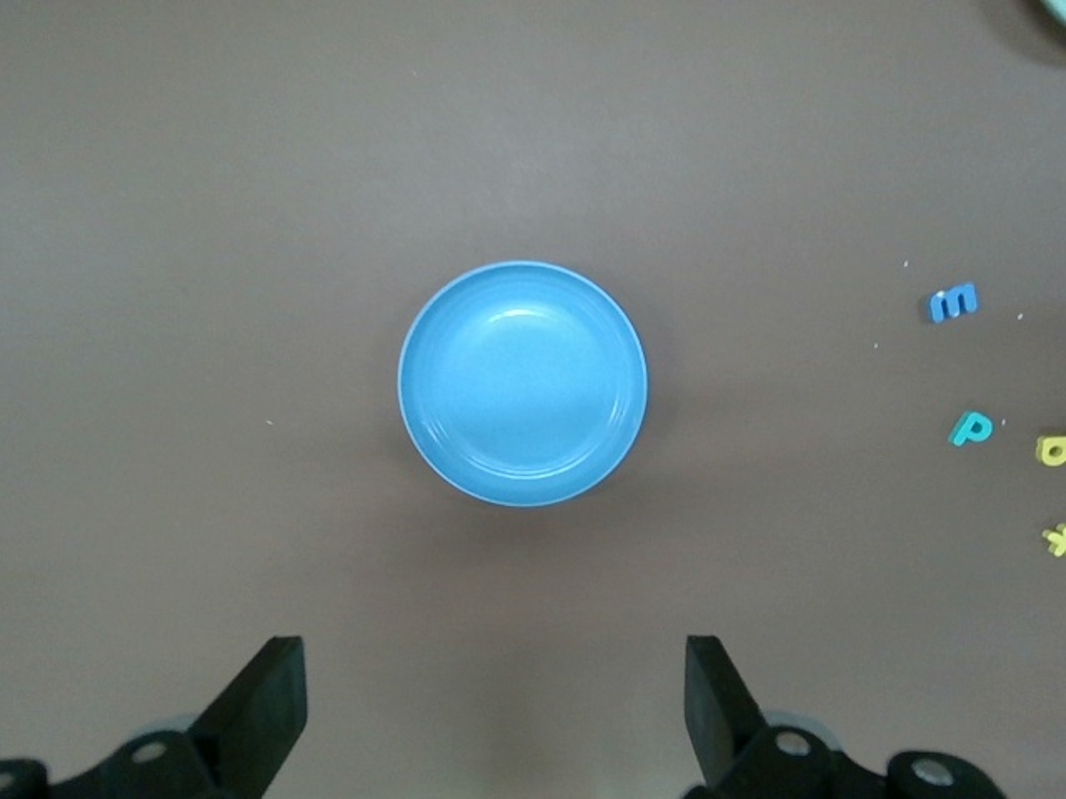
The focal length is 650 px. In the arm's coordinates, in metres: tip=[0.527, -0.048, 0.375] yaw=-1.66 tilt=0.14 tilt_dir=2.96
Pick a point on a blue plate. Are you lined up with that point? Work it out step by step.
Blue plate: at (523, 373)
Going straight down, the gripper lands at: (531, 380)
Offset right in the picture ≈ -0.006 m
Offset up in the picture ≈ 0.007 m
Picture right, in the arm's axes = (cos(yaw), sin(yaw)) = (cos(-1.66), sin(-1.66)) = (-0.089, -0.996)
Picture up, in the arm's axes = (-sin(yaw), cos(yaw)) = (0.996, -0.089)
Move = offset right × picture right + offset up × picture up = -0.006 × (-0.089, -0.996) + 0.007 × (0.996, -0.089) = (0.008, 0.005) m
Target = tip + move = (0.527, -0.048) + (0.008, 0.005) = (0.535, -0.043) m
Length of the move = √(0.008² + 0.005²) = 0.009 m
Lined up (within 0.02 m)? 0.009 < 0.02, so yes
